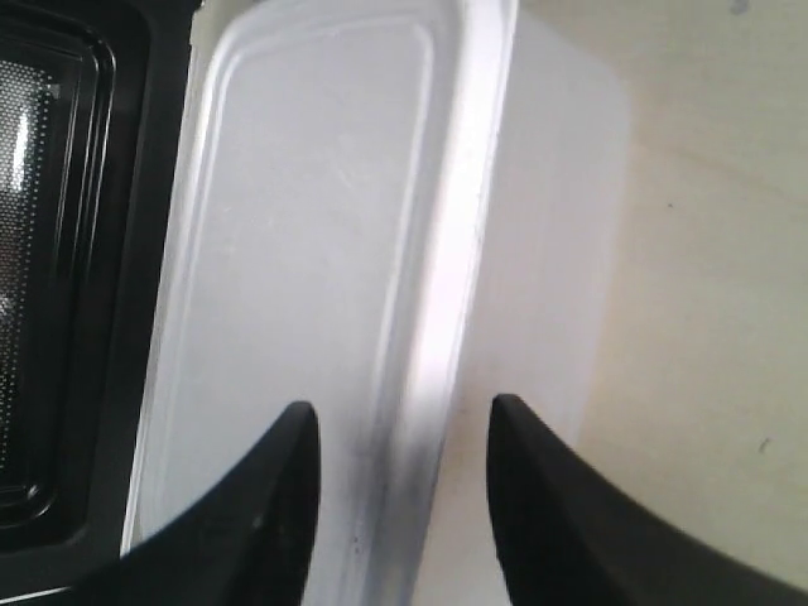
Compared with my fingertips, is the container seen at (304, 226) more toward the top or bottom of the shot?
top
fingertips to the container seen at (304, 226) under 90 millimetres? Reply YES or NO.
YES
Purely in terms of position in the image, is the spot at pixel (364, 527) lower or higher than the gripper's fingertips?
lower
